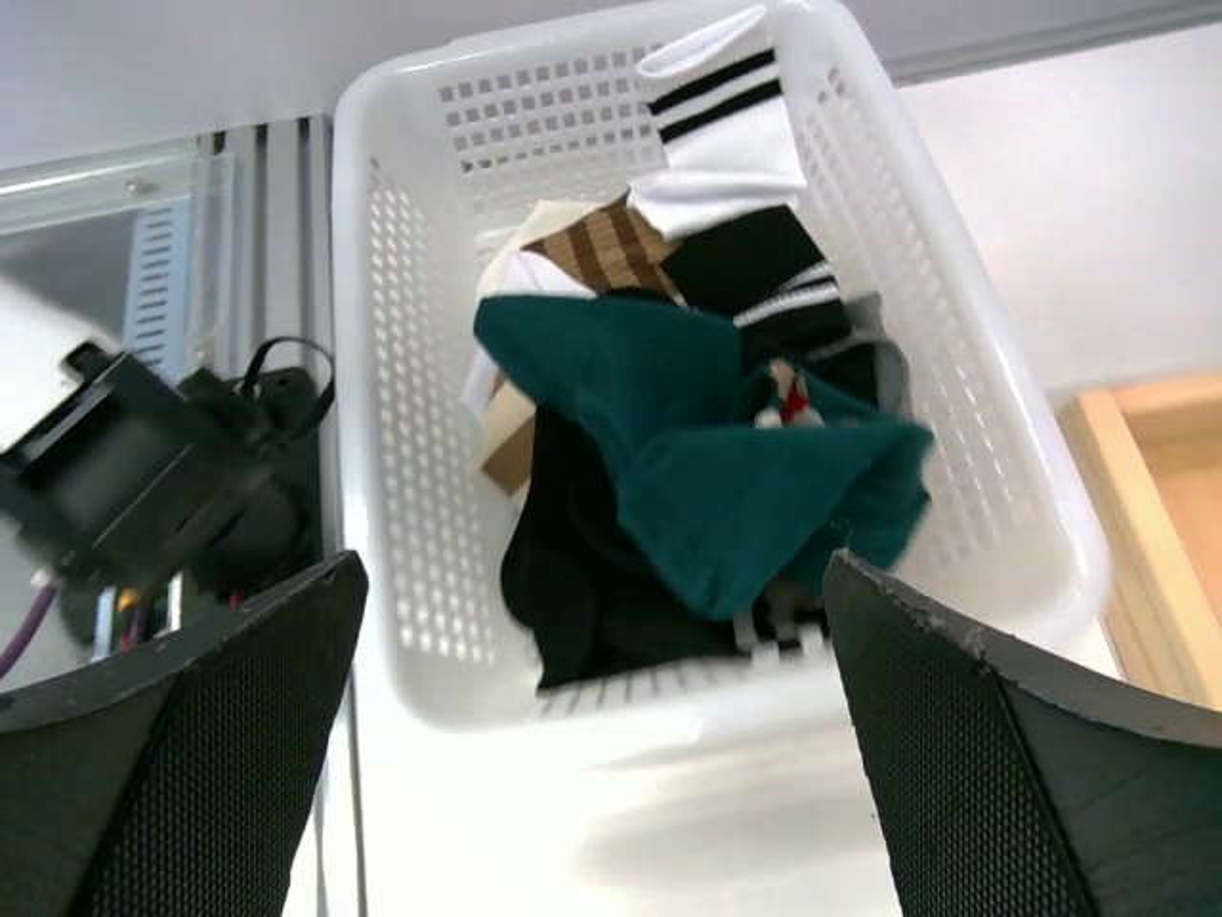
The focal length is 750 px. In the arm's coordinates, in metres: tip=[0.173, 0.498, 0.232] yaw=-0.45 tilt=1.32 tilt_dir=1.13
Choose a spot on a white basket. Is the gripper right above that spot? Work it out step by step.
White basket: at (401, 287)
Spot straight below the gripper: (617, 688)
Offset right in the picture: about -0.105 m
Offset up in the picture: about 0.192 m
Picture right, in the arm's axes = (cos(yaw), sin(yaw)) = (cos(-0.45), sin(-0.45)) = (0.900, -0.435)
Picture up, in the arm's axes = (-sin(yaw), cos(yaw)) = (0.435, 0.900)
Move = offset right * picture right + offset up * picture up = -0.105 * (0.900, -0.435) + 0.192 * (0.435, 0.900) = (-0.011, 0.218) m
New position = tip + move = (0.173, 0.498) + (-0.011, 0.218) = (0.162, 0.716) m
Distance to move = sqrt((-0.011)^2 + 0.218^2) = 0.218 m
Lined up (within 0.02 m)? 0.218 >= 0.02, so no
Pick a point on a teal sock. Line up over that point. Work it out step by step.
Teal sock: at (705, 449)
Spot straight below the gripper: (617, 688)
Offset right in the picture: about 0.036 m
Offset up in the picture: about 0.084 m
Picture right, in the arm's axes = (cos(yaw), sin(yaw)) = (cos(-0.45), sin(-0.45)) = (0.900, -0.435)
Picture up, in the arm's axes = (-sin(yaw), cos(yaw)) = (0.435, 0.900)
Move = offset right * picture right + offset up * picture up = 0.036 * (0.900, -0.435) + 0.084 * (0.435, 0.900) = (0.069, 0.060) m
New position = tip + move = (0.173, 0.498) + (0.069, 0.060) = (0.242, 0.558) m
Distance to move = sqrt(0.069^2 + 0.060^2) = 0.091 m
Lined up before moving (within 0.02 m)? 0.091 >= 0.02, so no
